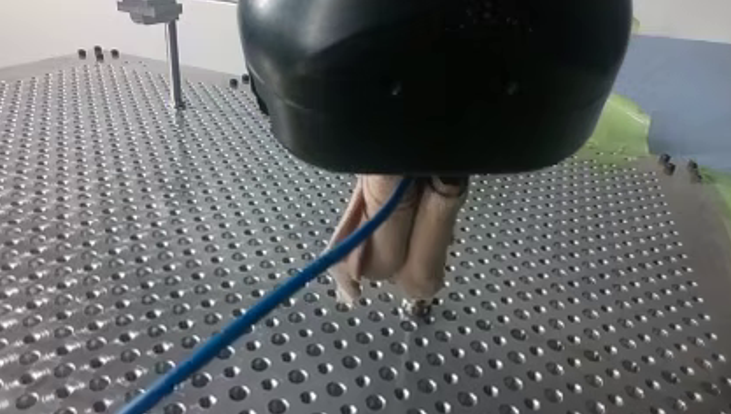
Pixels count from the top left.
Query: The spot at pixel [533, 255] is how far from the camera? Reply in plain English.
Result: The spot at pixel [533, 255] lies at roughly 38.2 cm from the camera.
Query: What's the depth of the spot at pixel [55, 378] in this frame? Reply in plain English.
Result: In this image, the depth of the spot at pixel [55, 378] is roughly 24.8 cm.
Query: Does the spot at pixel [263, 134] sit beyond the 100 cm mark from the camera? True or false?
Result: False.
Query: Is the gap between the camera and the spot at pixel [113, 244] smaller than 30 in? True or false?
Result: True.
